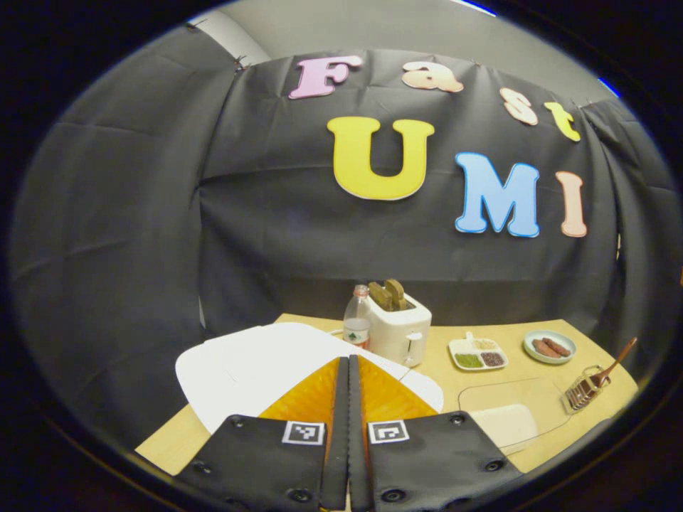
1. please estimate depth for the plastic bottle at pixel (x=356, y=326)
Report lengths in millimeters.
About 519 mm.
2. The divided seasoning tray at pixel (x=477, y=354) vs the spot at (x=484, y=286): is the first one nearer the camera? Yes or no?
Yes.
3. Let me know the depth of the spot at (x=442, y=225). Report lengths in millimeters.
About 679 mm.
